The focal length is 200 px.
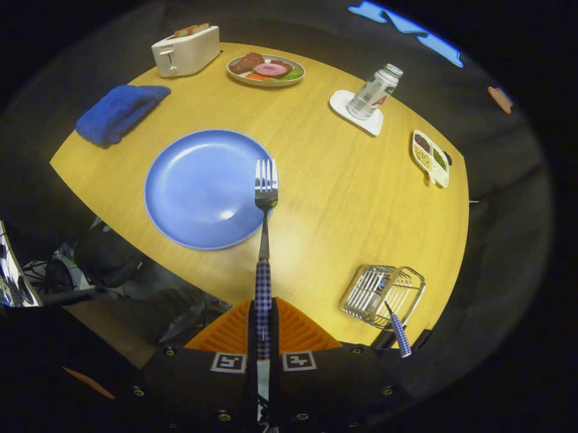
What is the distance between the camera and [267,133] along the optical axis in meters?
0.34

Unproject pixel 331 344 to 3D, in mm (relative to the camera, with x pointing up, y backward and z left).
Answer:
(-73, -78, -24)

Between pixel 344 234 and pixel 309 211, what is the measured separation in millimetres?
76

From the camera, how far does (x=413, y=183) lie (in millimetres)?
383

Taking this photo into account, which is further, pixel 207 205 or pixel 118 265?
pixel 118 265

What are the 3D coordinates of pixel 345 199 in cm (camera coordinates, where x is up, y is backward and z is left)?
(3.5, -34.0, -10.2)

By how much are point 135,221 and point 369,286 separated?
0.39 meters

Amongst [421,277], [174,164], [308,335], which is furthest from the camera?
[174,164]

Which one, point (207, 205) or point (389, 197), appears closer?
point (207, 205)

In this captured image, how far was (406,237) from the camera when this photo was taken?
350 millimetres

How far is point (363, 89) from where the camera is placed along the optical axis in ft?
1.02

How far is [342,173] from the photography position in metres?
0.35

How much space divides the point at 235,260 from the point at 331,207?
185 mm

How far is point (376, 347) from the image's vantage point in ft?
0.93

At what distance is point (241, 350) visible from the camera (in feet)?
0.24

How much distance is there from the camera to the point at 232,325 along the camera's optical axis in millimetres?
95

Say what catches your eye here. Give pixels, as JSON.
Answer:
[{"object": "wire holder", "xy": [383, 294]}, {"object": "spoon", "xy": [397, 328]}]

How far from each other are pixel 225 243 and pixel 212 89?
40.7cm
